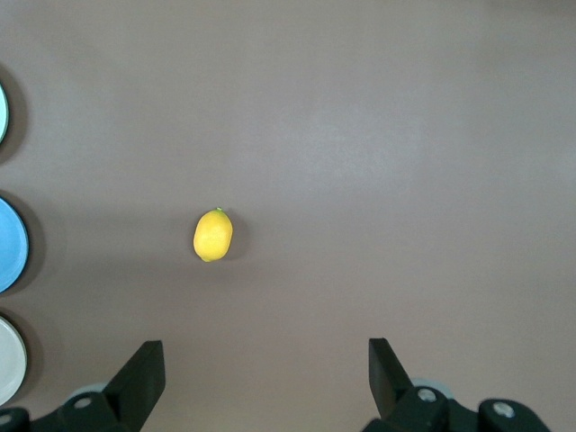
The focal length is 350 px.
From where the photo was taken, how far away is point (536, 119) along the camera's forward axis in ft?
2.014

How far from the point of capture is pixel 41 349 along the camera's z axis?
0.644 meters

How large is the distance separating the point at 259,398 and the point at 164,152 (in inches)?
19.43

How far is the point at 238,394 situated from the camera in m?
0.667

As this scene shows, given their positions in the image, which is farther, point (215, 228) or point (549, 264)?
point (549, 264)

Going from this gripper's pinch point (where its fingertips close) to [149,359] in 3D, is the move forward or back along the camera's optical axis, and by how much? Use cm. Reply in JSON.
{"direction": "back", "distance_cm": 3.0}

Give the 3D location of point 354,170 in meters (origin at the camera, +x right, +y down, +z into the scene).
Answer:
(0.113, -0.083, 0.617)

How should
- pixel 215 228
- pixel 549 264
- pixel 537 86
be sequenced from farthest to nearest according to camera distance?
1. pixel 549 264
2. pixel 537 86
3. pixel 215 228

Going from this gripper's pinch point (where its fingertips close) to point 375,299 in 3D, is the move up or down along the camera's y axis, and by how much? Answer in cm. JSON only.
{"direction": "down", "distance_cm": 9.3}

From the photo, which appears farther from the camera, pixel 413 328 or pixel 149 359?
pixel 413 328

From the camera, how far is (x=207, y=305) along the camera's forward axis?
64.3cm

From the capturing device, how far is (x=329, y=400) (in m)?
0.672

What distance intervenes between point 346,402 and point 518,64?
2.281 feet

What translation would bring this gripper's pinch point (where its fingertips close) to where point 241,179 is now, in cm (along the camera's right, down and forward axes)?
(-7.5, -12.6, 45.1)

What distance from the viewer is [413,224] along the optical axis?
63.3 cm

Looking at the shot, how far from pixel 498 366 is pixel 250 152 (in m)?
0.627

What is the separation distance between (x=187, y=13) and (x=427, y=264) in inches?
23.84

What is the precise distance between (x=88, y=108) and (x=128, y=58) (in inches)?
4.28

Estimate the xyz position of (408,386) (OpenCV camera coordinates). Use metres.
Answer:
(0.039, 0.056, 0.114)

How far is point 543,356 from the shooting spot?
0.673 meters

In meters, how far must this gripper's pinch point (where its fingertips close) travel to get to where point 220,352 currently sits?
0.541

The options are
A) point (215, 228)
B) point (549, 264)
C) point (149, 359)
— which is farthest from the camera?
point (549, 264)

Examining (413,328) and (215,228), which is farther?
(413,328)

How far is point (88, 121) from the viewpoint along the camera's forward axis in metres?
0.594

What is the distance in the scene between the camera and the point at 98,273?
62.9 centimetres

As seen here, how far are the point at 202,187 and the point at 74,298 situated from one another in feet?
1.033

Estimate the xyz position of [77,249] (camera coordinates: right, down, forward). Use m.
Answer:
(-0.383, 0.058, 0.623)
